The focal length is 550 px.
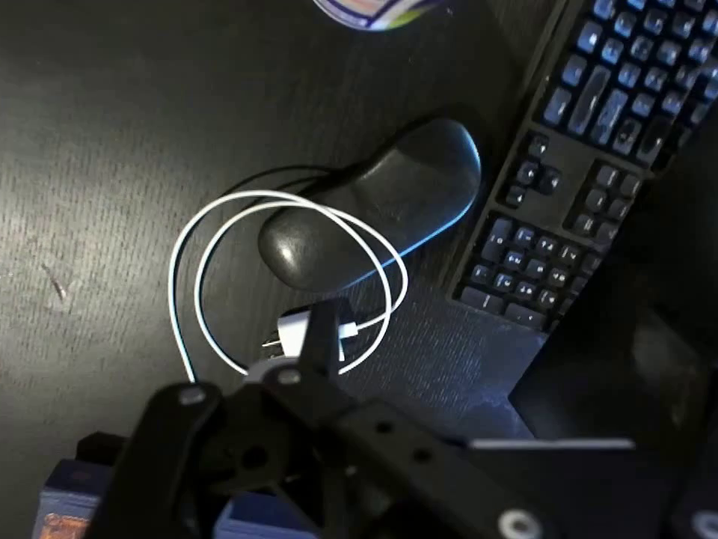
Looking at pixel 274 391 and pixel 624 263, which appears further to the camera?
pixel 624 263

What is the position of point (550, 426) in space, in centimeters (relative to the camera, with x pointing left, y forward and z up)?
(-14.3, 40.2, -11.7)

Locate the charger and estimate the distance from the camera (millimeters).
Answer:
(292, 333), 409 millimeters

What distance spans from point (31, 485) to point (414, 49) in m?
0.450

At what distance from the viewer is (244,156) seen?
39.5cm

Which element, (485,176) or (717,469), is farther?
(485,176)

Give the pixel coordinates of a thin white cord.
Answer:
(307,203)

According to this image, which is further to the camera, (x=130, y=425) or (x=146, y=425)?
(x=130, y=425)

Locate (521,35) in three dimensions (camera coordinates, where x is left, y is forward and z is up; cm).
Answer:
(-11.7, 38.9, 16.8)

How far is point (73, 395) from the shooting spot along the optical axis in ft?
1.422

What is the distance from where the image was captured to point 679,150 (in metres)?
0.376

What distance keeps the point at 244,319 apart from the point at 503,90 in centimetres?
26.1

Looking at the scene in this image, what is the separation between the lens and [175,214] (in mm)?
402

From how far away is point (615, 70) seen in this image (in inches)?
14.42

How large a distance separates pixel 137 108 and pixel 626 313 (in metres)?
0.355

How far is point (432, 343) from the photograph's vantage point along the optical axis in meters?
0.454

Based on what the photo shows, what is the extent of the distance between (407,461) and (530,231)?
1.114 ft

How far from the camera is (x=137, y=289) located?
415 mm

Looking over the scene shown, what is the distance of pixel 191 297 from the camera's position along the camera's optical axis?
421mm
